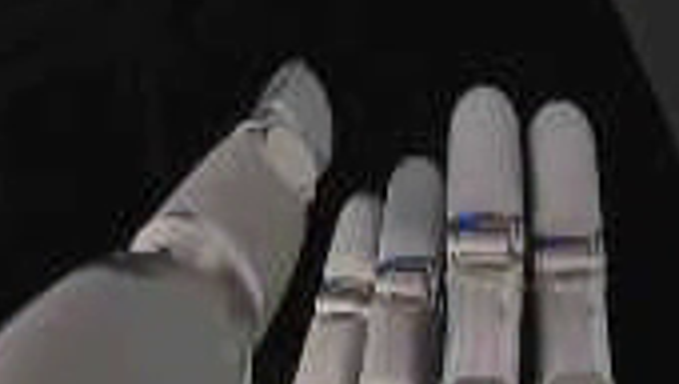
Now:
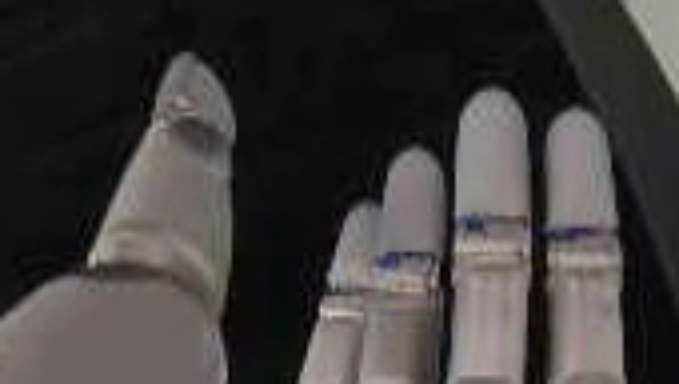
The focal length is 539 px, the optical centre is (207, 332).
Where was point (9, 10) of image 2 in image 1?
out of view
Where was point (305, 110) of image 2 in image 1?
out of view
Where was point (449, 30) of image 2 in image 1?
out of view
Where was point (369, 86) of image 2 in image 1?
out of view
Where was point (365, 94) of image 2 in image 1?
out of view
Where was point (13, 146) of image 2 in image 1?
out of view
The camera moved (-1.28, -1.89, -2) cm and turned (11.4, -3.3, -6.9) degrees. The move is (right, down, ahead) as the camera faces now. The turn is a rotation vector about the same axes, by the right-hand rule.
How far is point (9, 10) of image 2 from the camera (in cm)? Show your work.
Match in image 1: out of view, so can't triangulate
Depth by eye ≈ 116.2 cm
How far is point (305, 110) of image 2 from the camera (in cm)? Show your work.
Match in image 1: out of view, so can't triangulate
Depth by eye ≈ 78.1 cm
